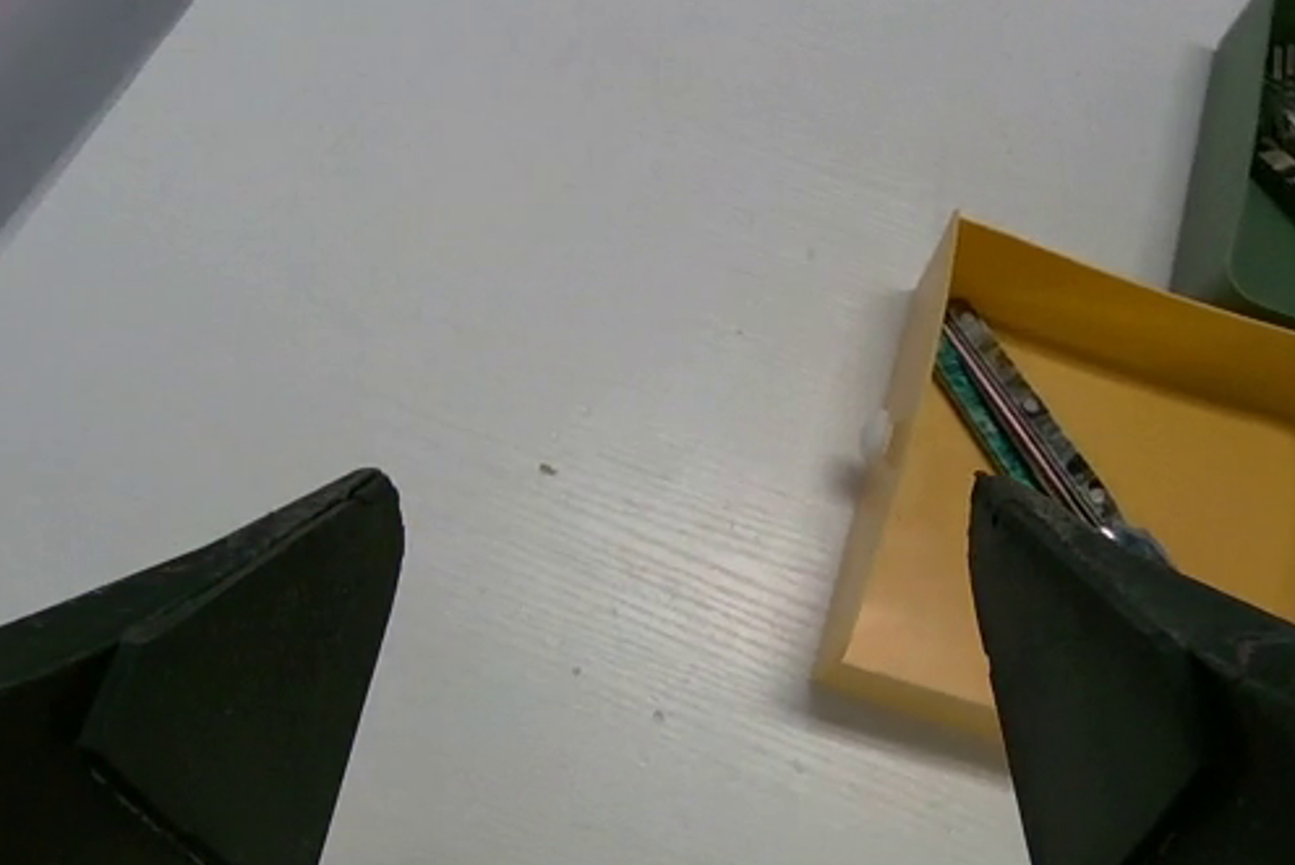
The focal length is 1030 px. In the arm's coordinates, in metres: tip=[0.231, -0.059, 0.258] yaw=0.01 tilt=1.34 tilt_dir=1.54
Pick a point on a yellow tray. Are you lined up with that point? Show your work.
Yellow tray: pixel (1207, 453)
Going straight down, the gripper lands at: (612, 722)
Offset right in the image ≈ 0.250 m
Offset up in the image ≈ 0.115 m
Image right, in the arm's axes = (cos(yaw), sin(yaw)) = (cos(0.01), sin(0.01)) = (1.000, 0.010)
Image up, in the arm's axes = (-sin(yaw), cos(yaw)) = (-0.010, 1.000)
Move = offset right × image right + offset up × image up = 0.250 × (1.000, 0.010) + 0.115 × (-0.010, 1.000) = (0.249, 0.118) m
New position = tip + move = (0.231, -0.059) + (0.249, 0.118) = (0.480, 0.059) m
Distance to move = √(0.249² + 0.118²) = 0.276 m
Lined up (within 0.02 m)? 0.276 ≥ 0.02, so no
